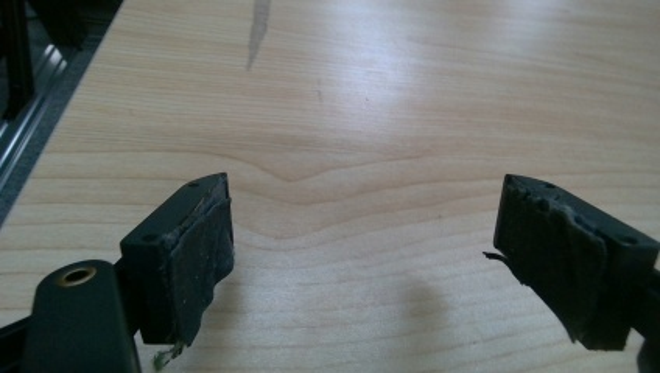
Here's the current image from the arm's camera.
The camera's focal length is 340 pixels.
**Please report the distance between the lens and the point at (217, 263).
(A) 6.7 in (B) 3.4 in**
(B) 3.4 in

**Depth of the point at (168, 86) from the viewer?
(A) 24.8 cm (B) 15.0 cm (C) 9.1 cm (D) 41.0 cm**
(B) 15.0 cm

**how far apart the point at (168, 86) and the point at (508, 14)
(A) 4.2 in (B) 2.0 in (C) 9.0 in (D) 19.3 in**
(C) 9.0 in

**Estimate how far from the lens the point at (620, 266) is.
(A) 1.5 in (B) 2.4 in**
(B) 2.4 in

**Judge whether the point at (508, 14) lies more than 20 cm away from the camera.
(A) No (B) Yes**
(B) Yes

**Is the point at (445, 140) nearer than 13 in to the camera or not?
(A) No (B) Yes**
(B) Yes

